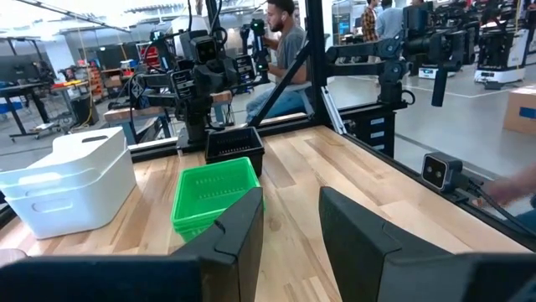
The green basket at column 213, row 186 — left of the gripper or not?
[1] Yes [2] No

[1]

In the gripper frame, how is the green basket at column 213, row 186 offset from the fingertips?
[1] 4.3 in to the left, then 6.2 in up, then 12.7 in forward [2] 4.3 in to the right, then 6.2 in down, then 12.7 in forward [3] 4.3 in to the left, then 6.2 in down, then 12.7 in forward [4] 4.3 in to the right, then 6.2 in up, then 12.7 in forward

[3]

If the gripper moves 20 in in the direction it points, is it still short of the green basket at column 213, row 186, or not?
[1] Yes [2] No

[2]

